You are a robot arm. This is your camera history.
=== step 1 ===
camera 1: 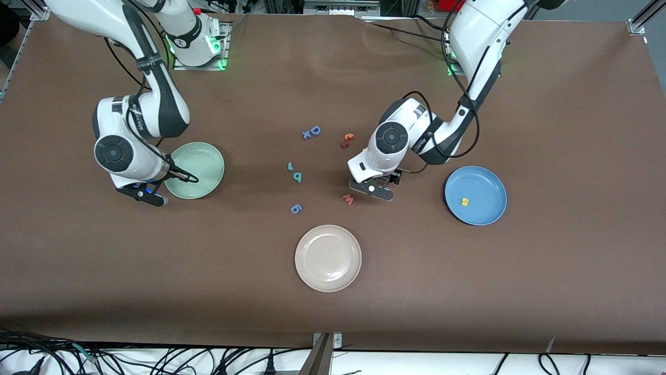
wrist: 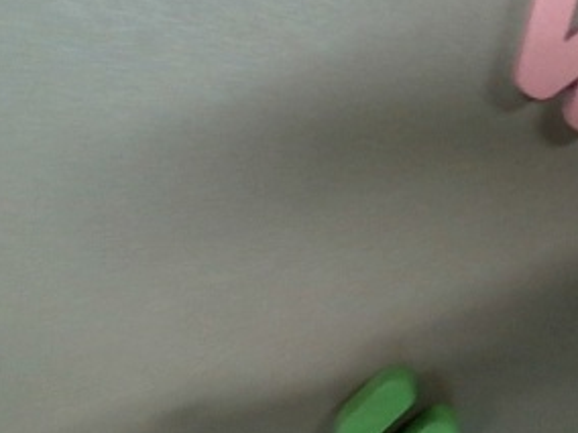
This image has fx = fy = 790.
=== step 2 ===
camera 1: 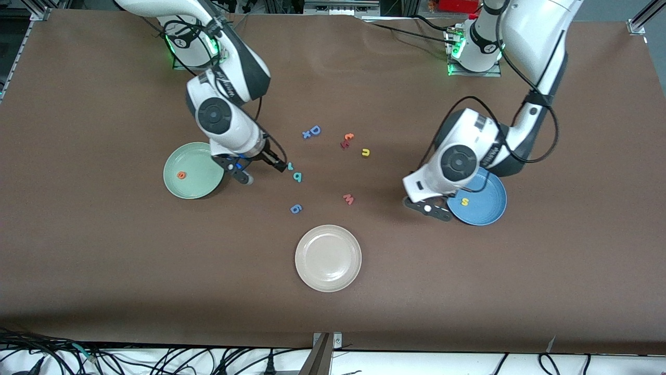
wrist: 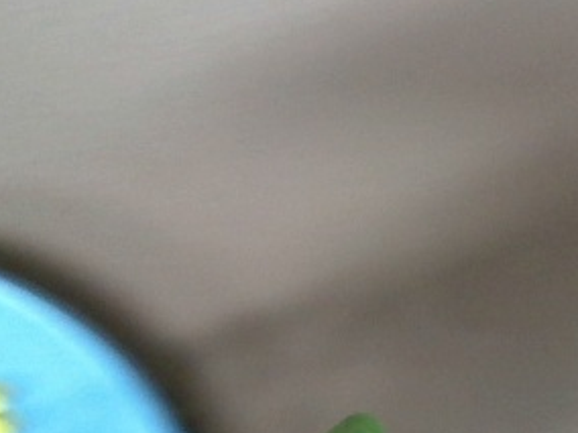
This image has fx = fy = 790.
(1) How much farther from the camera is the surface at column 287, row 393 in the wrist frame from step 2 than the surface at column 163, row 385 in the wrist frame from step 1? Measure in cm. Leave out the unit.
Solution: 7.5
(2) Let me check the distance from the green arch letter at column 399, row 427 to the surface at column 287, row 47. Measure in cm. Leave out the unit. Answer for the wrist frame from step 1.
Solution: 9.2
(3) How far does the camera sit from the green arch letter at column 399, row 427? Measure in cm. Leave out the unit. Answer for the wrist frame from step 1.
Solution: 18.7
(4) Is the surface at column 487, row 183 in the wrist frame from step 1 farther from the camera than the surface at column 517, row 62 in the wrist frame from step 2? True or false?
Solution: False.
